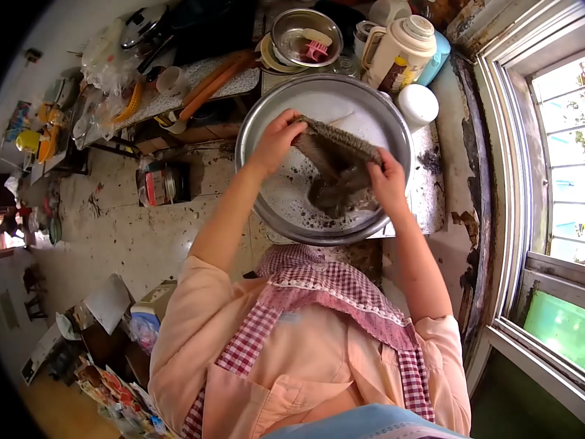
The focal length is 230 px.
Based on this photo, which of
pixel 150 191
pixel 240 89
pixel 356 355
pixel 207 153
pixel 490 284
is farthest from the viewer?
pixel 207 153

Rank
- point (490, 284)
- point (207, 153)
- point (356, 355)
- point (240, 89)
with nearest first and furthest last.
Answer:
point (356, 355) < point (490, 284) < point (240, 89) < point (207, 153)

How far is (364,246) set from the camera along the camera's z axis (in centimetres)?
129.1

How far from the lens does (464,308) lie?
1.524 ft

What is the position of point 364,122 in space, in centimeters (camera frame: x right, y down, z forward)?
(18.1, -25.2, 52.1)

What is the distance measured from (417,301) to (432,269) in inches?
2.23

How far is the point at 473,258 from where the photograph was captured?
445mm

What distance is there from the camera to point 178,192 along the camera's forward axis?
50.83 inches

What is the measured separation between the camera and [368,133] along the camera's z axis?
1.711 feet

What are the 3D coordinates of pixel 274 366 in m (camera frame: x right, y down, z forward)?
(-0.020, 0.136, 0.177)

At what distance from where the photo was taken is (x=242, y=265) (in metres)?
1.431

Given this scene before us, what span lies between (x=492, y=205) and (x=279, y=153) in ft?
1.745

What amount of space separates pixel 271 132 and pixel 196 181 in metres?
1.202

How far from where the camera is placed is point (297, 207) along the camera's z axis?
547 mm

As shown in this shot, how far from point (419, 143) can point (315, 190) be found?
0.363 m

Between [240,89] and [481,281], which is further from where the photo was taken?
[240,89]

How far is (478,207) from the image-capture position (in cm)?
42.0

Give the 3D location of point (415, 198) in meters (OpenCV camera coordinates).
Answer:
(0.354, -0.063, 0.580)

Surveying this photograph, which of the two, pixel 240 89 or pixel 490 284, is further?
pixel 240 89

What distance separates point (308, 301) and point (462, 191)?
553mm

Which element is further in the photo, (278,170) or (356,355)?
(278,170)

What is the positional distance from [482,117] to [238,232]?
649 mm

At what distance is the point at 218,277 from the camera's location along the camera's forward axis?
315mm
